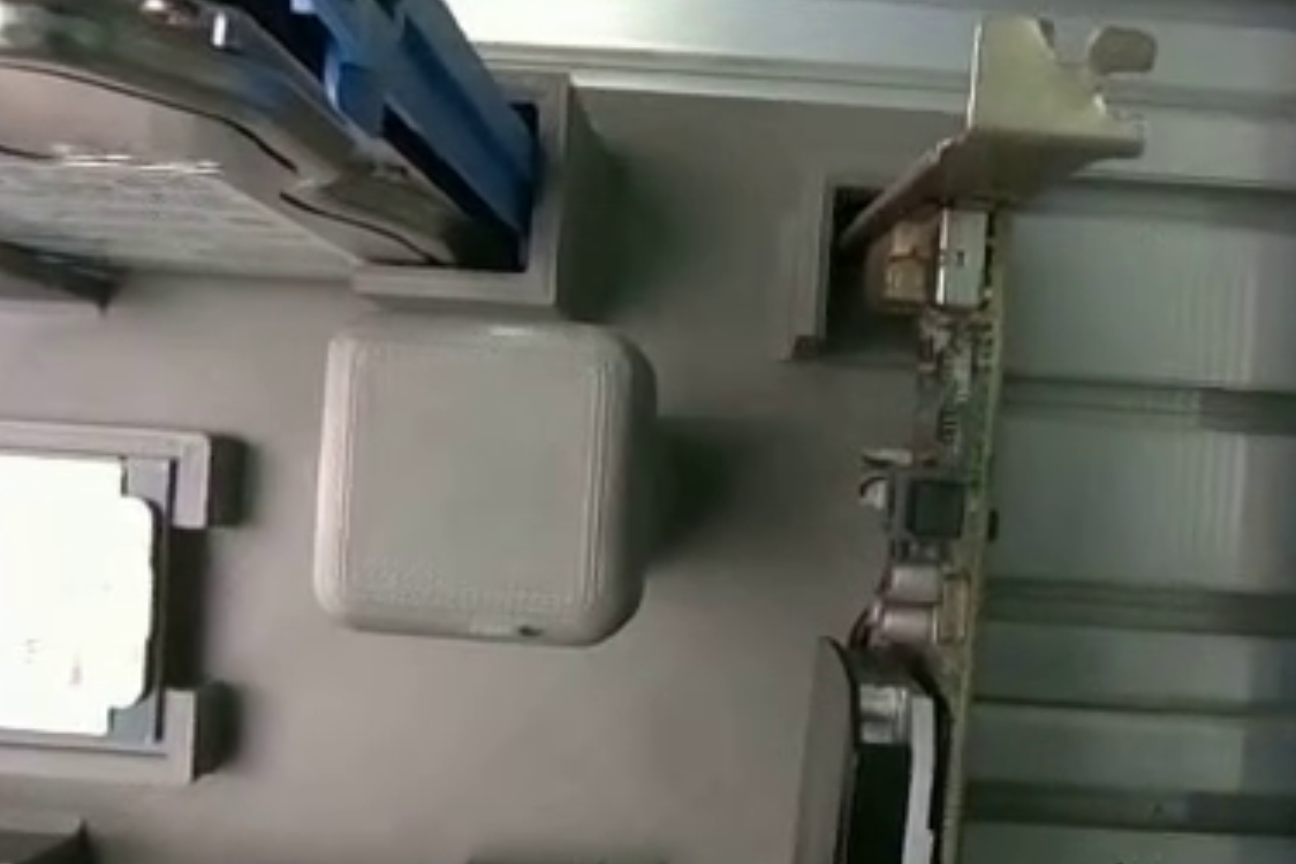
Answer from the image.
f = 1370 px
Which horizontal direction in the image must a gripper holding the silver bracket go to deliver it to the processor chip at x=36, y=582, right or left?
left

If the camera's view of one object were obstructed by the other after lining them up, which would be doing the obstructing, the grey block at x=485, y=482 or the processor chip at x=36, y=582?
the grey block

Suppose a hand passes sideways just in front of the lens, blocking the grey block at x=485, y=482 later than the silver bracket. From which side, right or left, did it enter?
right

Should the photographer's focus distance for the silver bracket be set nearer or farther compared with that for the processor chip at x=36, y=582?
nearer

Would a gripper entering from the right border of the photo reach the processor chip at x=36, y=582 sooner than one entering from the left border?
no

